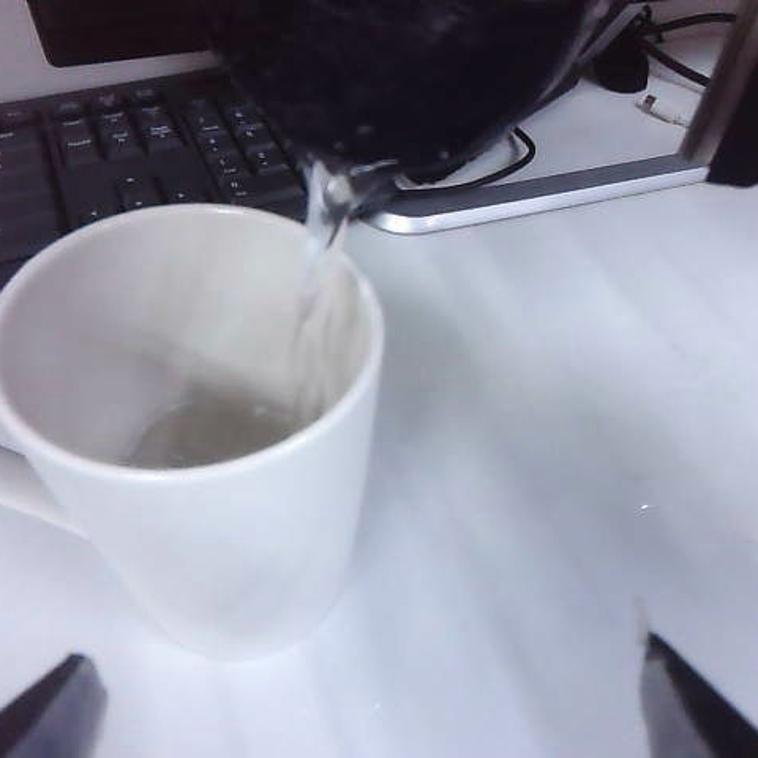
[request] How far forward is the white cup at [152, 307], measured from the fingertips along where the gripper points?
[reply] Roughly 4.5 in ahead of the tips.
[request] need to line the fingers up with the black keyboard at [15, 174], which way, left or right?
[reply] I'm going with left.
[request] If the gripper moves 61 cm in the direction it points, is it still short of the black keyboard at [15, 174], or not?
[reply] no
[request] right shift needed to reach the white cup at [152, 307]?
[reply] no
